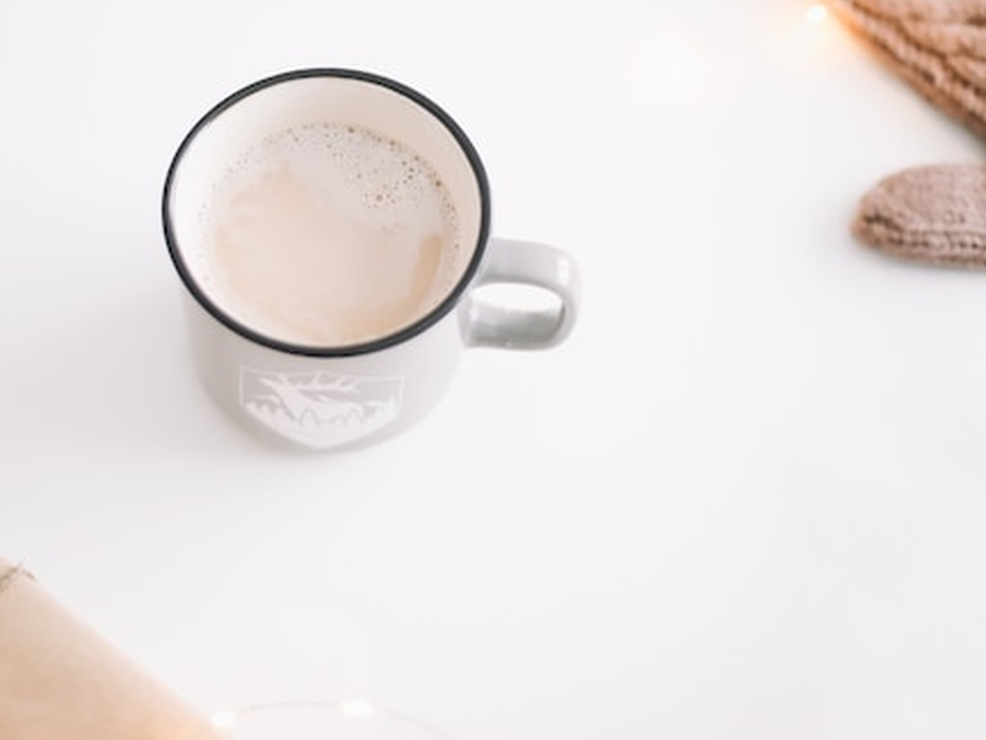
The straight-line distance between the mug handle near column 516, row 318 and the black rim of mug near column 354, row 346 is 6.9 centimeters.
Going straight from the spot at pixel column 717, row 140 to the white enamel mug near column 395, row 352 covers 16.6 centimeters.
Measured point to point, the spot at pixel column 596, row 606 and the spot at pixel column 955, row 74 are 20.7 centimeters apart.
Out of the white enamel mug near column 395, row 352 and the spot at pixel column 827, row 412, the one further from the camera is the spot at pixel column 827, row 412.
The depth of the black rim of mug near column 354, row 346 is 52.2 centimeters.
